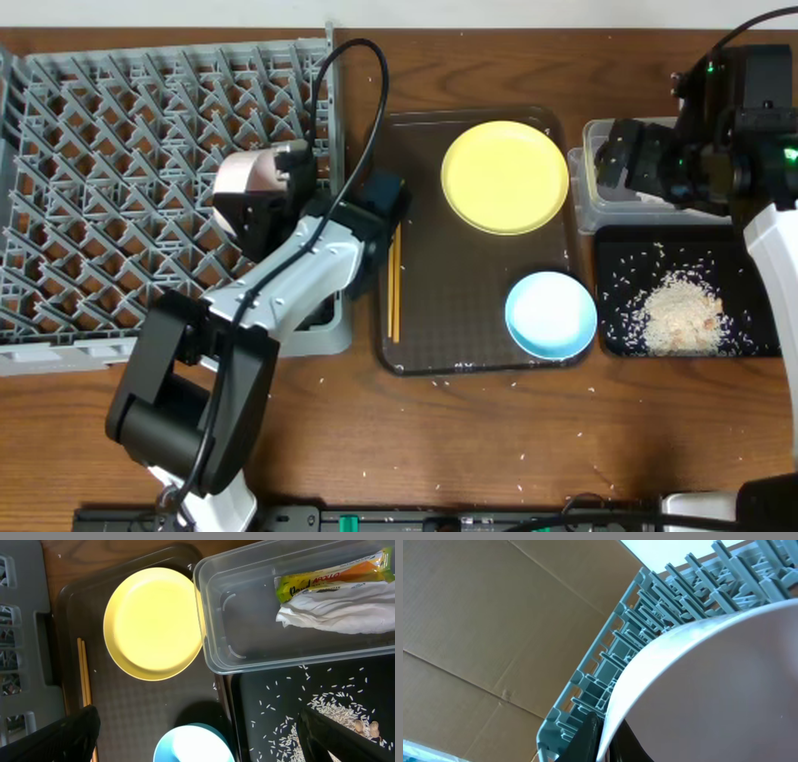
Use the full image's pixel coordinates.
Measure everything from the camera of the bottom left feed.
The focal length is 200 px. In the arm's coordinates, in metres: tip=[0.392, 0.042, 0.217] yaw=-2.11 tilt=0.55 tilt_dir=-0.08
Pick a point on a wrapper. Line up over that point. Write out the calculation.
Wrapper: at (334, 574)
Where the gripper would land: (233, 680)
Error right in the picture: about 0.132 m
Error up in the picture: about 0.144 m
Picture right, in the arm's axes = (cos(yaw), sin(yaw)) = (cos(-2.11), sin(-2.11)) = (-0.513, -0.858)
Picture up, in the arm's axes = (-sin(yaw), cos(yaw)) = (0.858, -0.513)
Move = error right * picture right + error up * picture up = 0.132 * (-0.513, -0.858) + 0.144 * (0.858, -0.513) = (0.056, -0.187) m
Target = tip + move = (0.392, 0.042) + (0.056, -0.187) = (0.448, -0.145) m
Distance to move = sqrt(0.056^2 + (-0.187)^2) = 0.195 m
Lined up before the move (within 0.02 m)? 0.195 >= 0.02, so no
